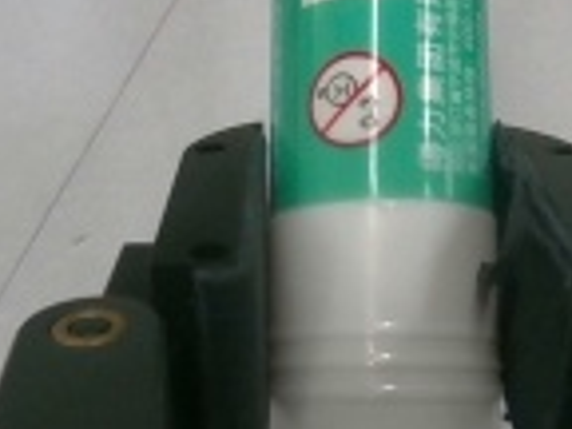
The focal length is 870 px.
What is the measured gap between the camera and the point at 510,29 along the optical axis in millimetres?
193

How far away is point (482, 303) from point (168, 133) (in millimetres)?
101

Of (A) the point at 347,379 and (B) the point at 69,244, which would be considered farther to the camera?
(B) the point at 69,244

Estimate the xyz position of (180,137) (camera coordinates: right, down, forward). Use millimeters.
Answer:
(-21, -16, 180)

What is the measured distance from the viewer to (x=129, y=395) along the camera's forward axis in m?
0.07

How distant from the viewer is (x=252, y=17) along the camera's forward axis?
0.629 feet

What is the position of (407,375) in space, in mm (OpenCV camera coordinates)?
(13, 17, 89)

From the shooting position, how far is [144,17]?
19.1 centimetres

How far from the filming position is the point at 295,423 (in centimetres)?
9.2

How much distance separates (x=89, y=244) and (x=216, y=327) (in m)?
0.10

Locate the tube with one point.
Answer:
[379,144]

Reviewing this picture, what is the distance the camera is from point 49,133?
179 mm

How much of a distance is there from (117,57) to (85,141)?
0.068ft

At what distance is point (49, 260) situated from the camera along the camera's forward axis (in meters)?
0.17

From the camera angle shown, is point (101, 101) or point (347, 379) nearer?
point (347, 379)

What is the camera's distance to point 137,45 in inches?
7.40

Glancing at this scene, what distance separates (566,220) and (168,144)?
0.359 ft
